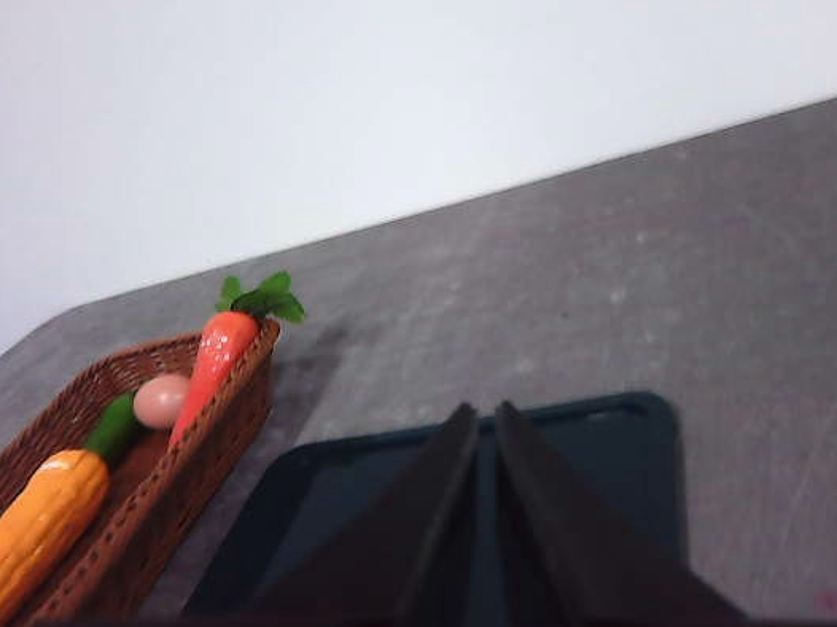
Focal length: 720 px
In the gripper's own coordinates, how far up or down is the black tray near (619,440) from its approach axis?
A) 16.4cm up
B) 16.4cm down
B)
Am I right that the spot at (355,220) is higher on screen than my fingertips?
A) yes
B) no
A)
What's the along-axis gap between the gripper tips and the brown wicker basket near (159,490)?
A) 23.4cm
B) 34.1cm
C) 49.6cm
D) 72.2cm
A)
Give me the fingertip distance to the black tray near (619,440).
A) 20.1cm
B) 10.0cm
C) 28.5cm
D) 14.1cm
C)
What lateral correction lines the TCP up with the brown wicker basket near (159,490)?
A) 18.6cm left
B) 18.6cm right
A)
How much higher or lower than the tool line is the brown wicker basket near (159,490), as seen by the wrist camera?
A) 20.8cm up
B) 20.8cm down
B)
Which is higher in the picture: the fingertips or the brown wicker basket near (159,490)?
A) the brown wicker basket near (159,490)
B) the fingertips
B)
